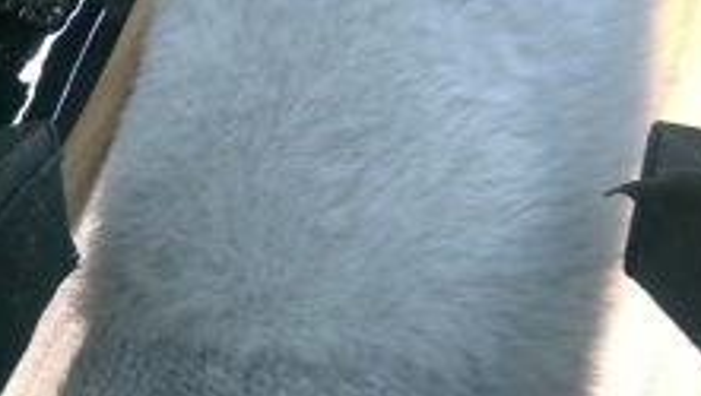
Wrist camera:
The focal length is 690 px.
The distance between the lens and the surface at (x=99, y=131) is 13.9 cm.
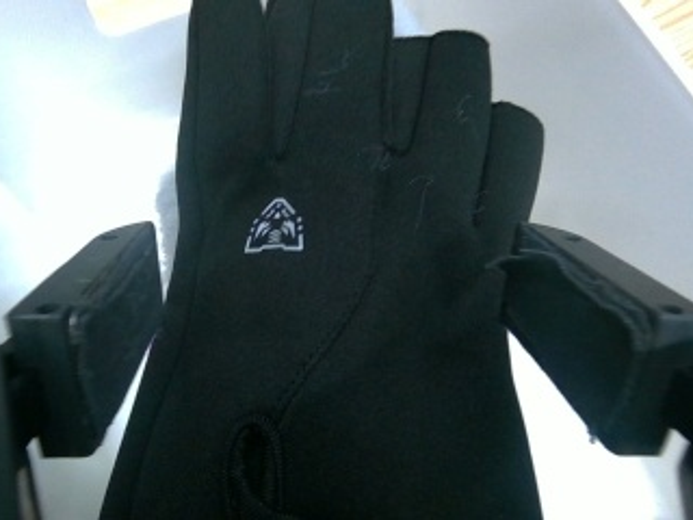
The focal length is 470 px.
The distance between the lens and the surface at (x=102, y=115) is 19.0 cm.
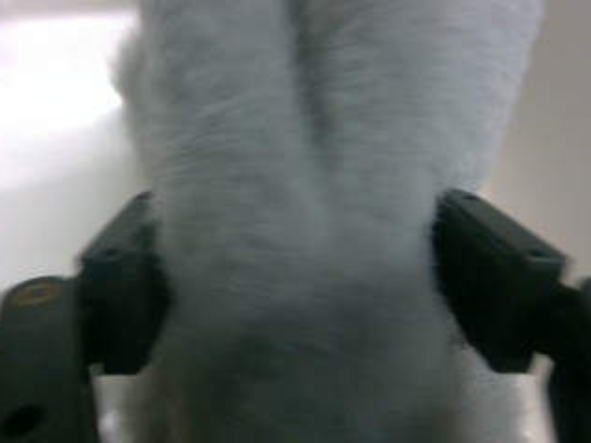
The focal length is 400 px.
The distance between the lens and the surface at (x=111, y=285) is 7.0 cm.
